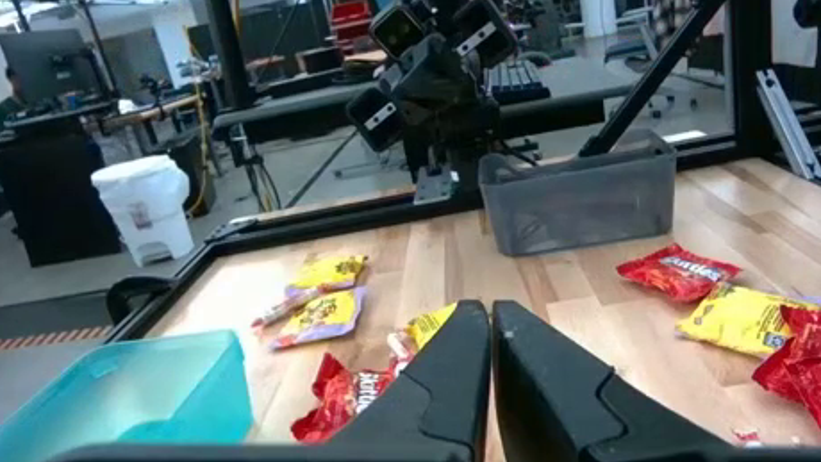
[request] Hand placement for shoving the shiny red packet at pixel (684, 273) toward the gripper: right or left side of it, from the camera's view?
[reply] right
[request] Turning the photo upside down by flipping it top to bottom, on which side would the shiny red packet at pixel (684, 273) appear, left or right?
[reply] right
